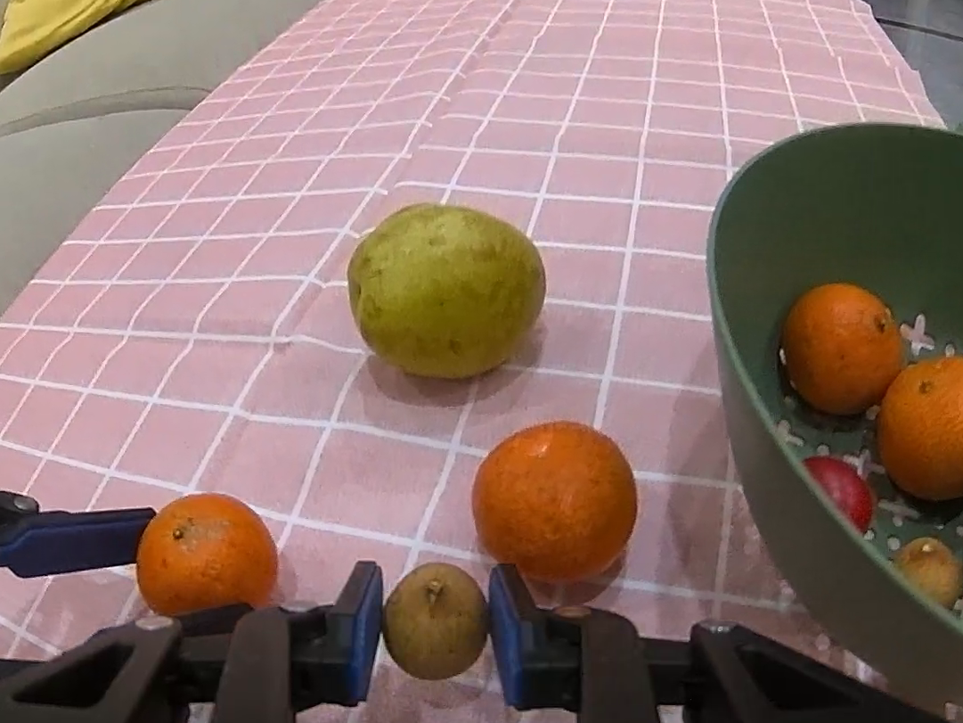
What's the orange located at (x=553, y=495)'s width?
(A) 2.3 cm
(B) 4.4 cm
=> B
From where the camera stands, is the orange located at (x=553, y=495) or the small brown fruit located at (x=435, y=615) closer?
(A) the small brown fruit
(B) the orange
=> A
What's the depth of the green bowl in this frame?
(A) 10.1 cm
(B) 64.7 cm
(C) 34.9 cm
(D) 18.8 cm
=> D
